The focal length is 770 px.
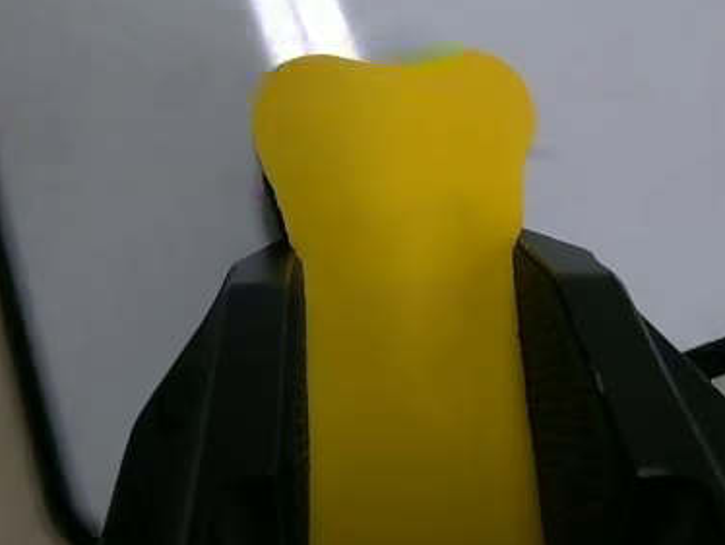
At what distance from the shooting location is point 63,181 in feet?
0.361

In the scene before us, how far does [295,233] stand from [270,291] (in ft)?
0.045

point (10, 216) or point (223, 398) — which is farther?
point (10, 216)

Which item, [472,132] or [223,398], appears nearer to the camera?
[223,398]

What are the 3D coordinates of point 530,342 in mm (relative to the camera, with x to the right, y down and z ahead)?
(19, 8, 89)

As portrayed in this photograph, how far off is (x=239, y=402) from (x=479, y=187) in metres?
0.045

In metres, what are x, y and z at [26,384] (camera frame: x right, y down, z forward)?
(-0.048, 0.016, 0.109)

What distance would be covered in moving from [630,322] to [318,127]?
1.73 inches

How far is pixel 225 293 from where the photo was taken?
0.083 meters

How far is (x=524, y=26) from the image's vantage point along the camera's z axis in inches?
4.78

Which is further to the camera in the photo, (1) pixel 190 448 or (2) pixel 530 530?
(2) pixel 530 530

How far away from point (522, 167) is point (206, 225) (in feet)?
0.152

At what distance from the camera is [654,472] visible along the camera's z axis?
2.51 inches

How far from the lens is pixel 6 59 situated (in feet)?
0.363

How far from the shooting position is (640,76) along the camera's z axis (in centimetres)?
12.1

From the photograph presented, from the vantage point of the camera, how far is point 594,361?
71 mm

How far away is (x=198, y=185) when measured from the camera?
11.3 cm

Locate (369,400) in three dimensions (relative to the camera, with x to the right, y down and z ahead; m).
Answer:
(0.001, 0.014, 0.089)

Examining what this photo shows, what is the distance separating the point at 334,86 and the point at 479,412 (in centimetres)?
4.4

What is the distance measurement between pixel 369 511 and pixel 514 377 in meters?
0.023

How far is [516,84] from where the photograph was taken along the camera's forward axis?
0.102 m
